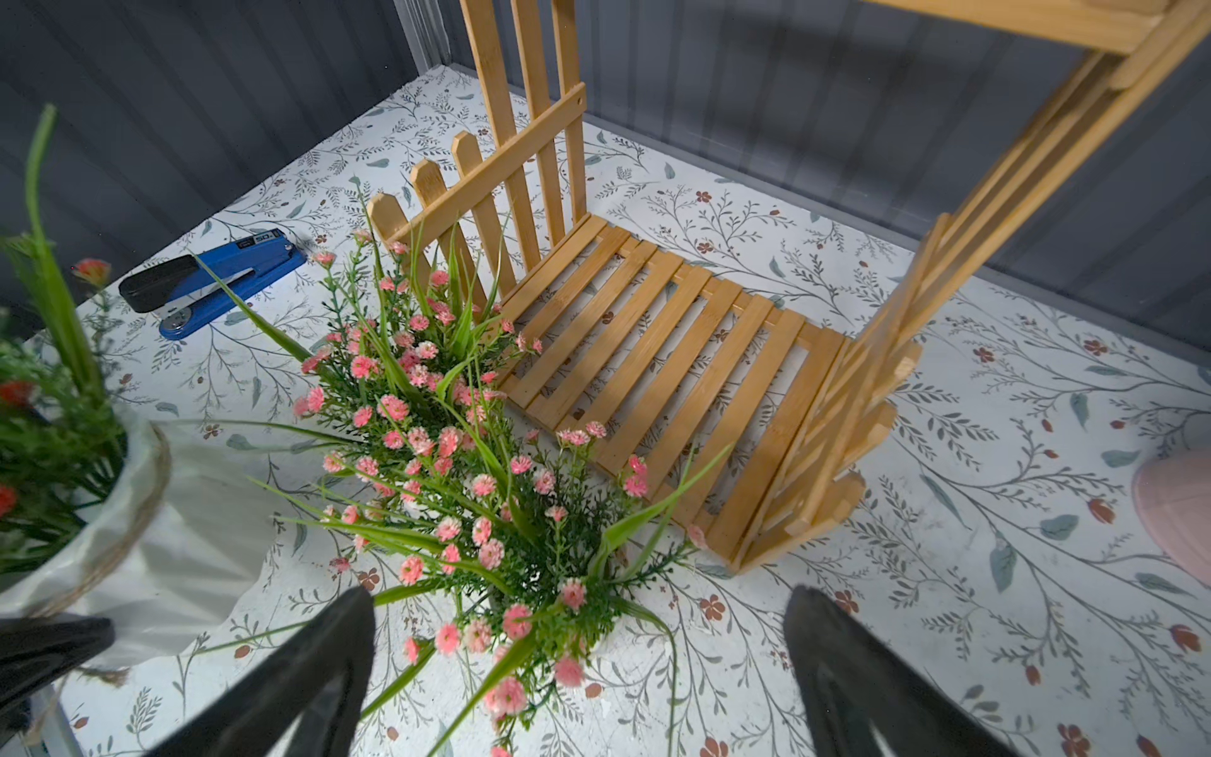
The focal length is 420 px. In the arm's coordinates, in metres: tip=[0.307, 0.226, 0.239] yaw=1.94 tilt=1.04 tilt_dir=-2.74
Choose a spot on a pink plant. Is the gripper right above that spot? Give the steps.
Pink plant: at (514, 621)
Where the gripper would land: (609, 654)
Gap right in the image: about -0.032 m
Gap up in the image: about 0.005 m
Image right, in the arm's axes = (cos(yaw), sin(yaw)) = (cos(1.94), sin(1.94)) = (-0.361, 0.933)
Image up, in the arm's axes = (-sin(yaw), cos(yaw)) = (-0.933, -0.361)
Move = gap right * image right + gap up * image up = -0.032 * (-0.361, 0.933) + 0.005 * (-0.933, -0.361) = (0.007, -0.032) m
Target = tip + move = (0.307, 0.226) + (0.007, -0.032) = (0.314, 0.194) m
Distance to move = sqrt(0.007^2 + (-0.032)^2) = 0.033 m
Lined up (within 0.02 m)? 0.033 >= 0.02, so no
